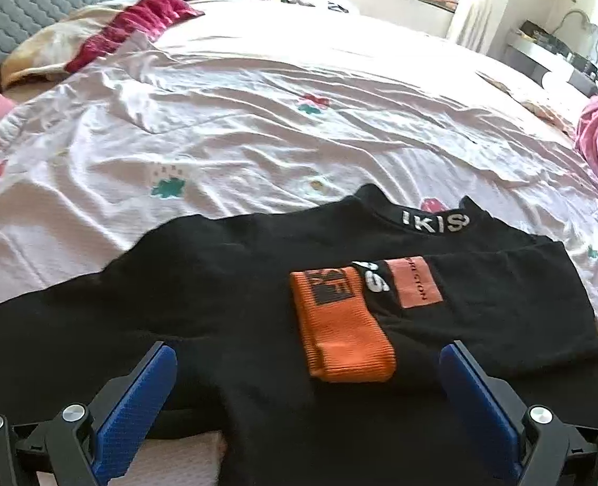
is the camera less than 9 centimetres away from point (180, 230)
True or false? false
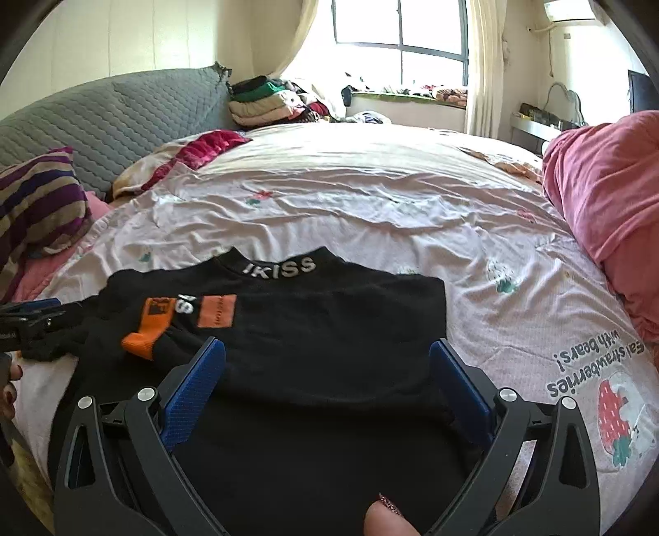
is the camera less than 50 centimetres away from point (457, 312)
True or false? true
